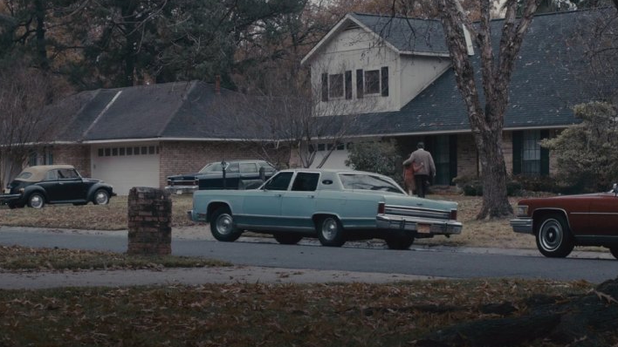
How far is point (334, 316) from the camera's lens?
1023 cm

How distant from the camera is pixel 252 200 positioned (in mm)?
23925

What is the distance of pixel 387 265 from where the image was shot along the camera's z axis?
17.9 meters

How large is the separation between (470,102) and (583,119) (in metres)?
9.46

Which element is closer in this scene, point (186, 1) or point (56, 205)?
point (186, 1)

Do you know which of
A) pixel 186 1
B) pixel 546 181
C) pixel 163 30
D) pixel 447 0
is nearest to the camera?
pixel 186 1

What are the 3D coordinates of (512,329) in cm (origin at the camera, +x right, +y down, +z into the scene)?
(153, 117, 846)

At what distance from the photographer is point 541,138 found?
39.5 m

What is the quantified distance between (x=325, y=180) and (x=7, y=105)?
26.0 metres

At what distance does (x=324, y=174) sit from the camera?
23201mm

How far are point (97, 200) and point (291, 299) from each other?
32024 mm

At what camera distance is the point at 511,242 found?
2320 cm

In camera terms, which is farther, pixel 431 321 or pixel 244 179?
pixel 244 179

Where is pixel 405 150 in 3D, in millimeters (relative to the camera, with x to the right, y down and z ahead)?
(3725, -893, 43733)

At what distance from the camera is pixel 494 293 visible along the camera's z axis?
12026 millimetres

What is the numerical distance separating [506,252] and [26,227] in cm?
1540

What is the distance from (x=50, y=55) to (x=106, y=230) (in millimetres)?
40420

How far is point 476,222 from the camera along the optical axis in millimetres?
27340

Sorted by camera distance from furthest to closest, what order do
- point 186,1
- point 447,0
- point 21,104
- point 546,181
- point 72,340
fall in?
point 21,104 > point 546,181 > point 447,0 > point 186,1 > point 72,340

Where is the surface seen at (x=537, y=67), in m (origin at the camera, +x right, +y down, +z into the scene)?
(8.41, -3.91, 41.68)

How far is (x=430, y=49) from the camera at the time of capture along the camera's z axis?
144 feet

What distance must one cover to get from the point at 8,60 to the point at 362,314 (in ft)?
170

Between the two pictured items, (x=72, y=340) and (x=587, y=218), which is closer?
(x=72, y=340)
